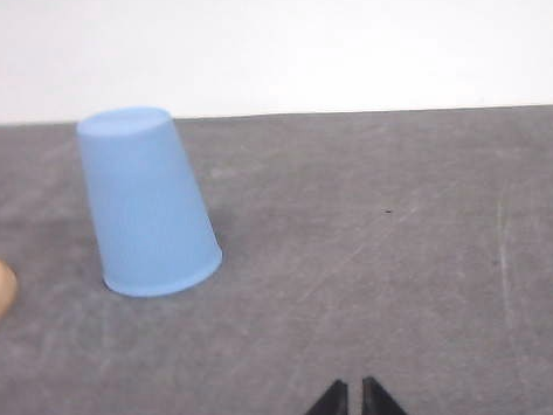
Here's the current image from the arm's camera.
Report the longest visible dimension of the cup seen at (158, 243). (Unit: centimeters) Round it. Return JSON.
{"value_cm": 12}
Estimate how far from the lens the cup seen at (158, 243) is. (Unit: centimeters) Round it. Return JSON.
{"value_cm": 35}
